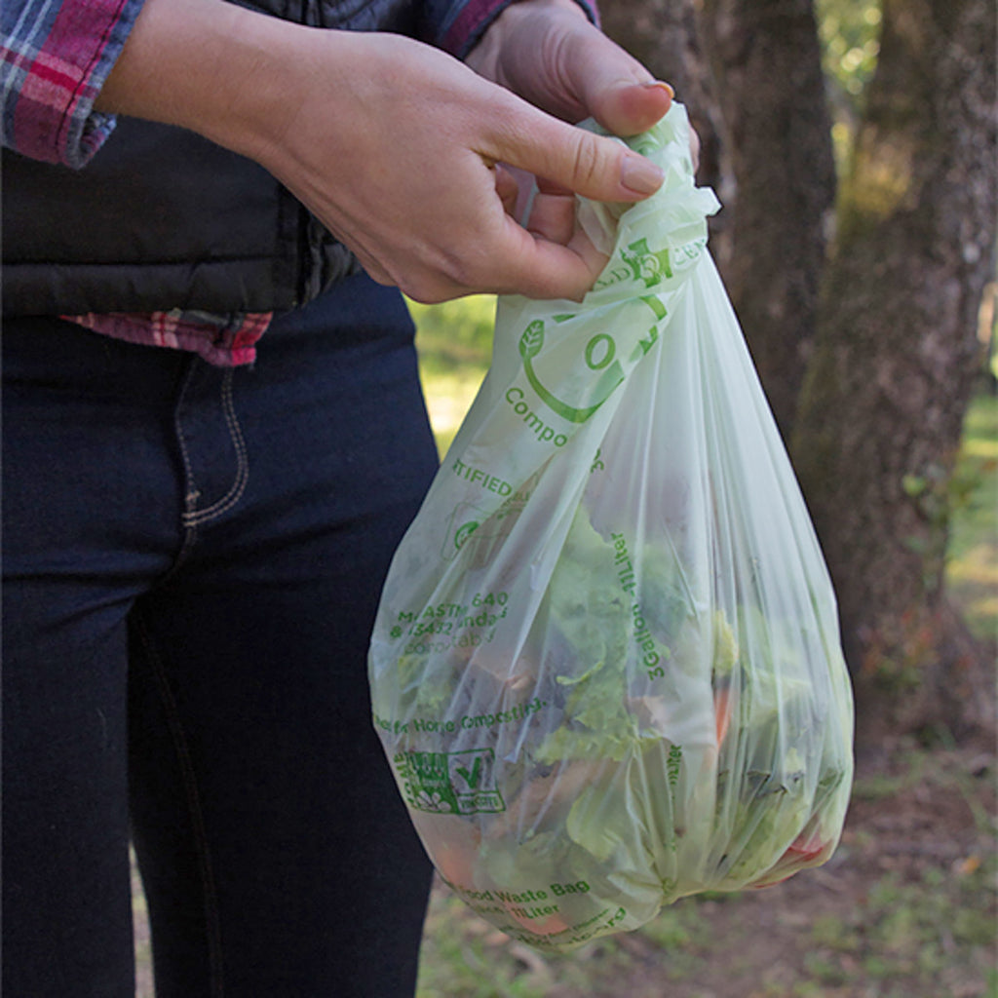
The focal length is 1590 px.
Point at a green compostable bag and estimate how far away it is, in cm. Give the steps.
Pixel: (615, 608)
Endpoints: (591, 938), (674, 105)
Size in pixels = √((674 − 591)² + (938 − 105)²) = 837 px
Physical size ≈ 32.0 cm
Distance from the camera = focal length × physical size ÷ size in pixels = 1590 × 32.0 ÷ 837 = 60.8 cm
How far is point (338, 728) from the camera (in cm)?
67.0
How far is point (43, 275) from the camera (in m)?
0.58
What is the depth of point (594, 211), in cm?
60.5
